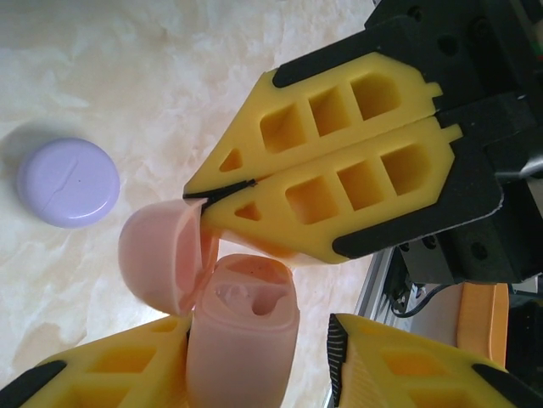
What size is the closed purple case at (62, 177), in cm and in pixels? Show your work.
Actual span ≈ 4.6 cm
Edges: (36, 150), (102, 217)
Span in pixels = √((102 − 36)² + (217 − 150)²) = 94 px
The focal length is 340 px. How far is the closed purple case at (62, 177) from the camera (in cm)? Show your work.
Distance from the camera = focal length × actual span ÷ span in pixels = 340 × 4.6 ÷ 94 = 16.6 cm
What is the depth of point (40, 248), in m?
0.178
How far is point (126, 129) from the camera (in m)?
0.217
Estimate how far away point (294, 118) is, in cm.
8.4
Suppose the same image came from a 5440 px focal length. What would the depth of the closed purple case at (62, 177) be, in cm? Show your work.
Distance from the camera = focal length × actual span ÷ span in pixels = 5440 × 4.6 ÷ 94 = 266.2 cm
